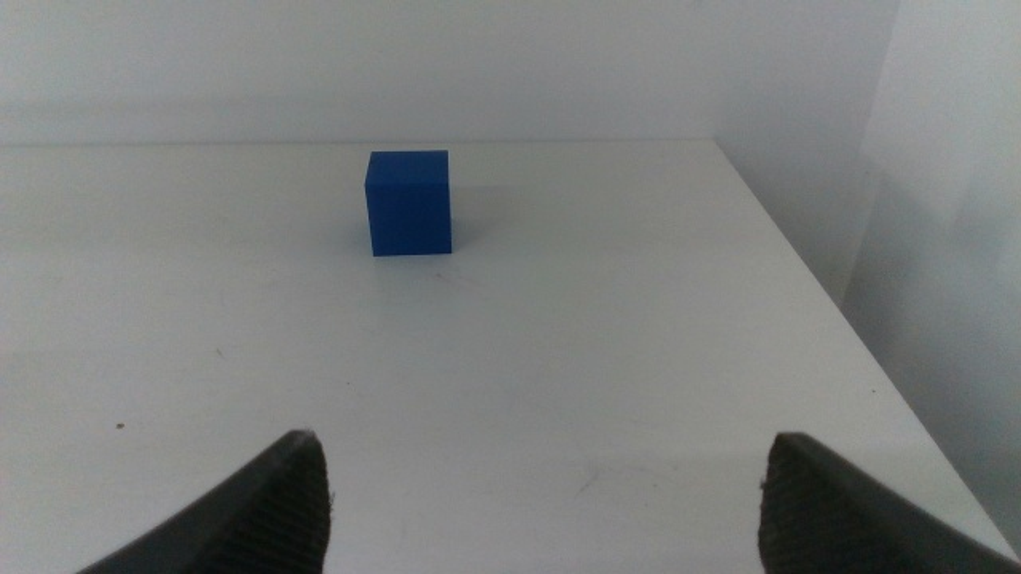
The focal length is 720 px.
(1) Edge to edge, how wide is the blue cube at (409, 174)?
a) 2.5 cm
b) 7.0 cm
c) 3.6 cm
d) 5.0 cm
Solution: d)
